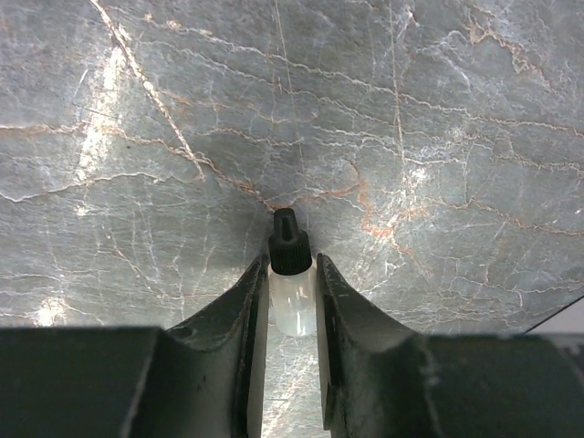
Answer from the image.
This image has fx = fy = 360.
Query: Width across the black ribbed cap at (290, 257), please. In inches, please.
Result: About 0.6 inches.
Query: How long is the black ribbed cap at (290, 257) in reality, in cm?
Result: 2.5 centimetres, roughly.
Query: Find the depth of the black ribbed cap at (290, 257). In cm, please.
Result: Its depth is about 13.5 centimetres.
